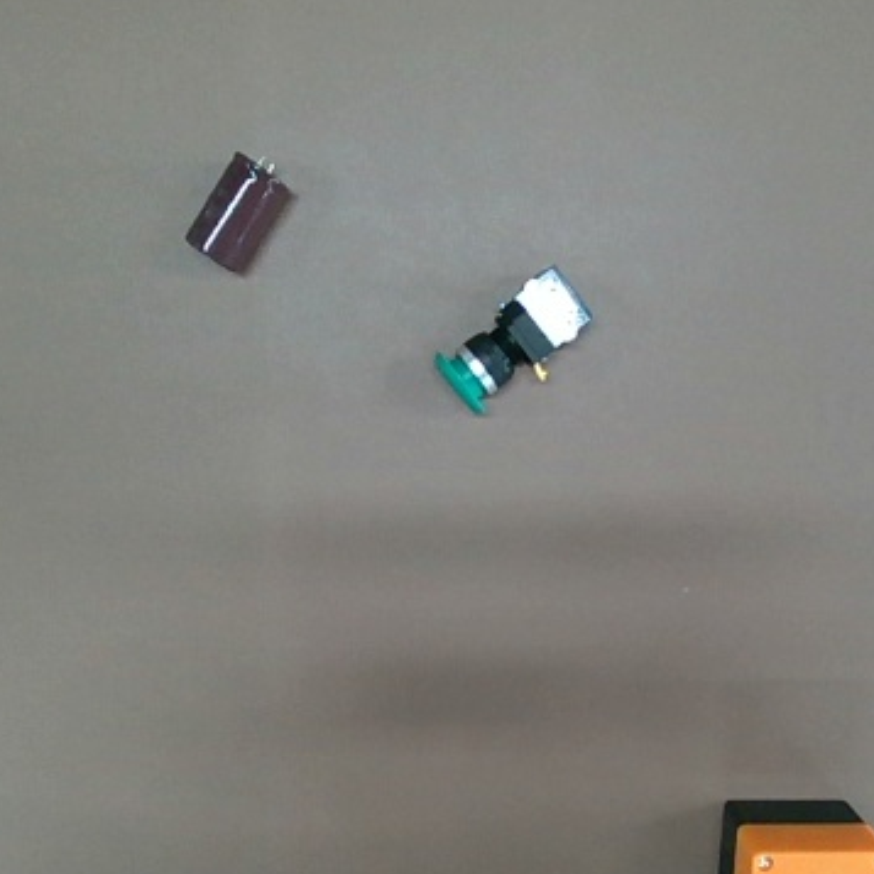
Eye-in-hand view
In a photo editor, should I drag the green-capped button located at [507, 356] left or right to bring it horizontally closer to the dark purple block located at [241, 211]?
left
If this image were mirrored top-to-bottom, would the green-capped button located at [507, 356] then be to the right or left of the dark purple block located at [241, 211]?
right
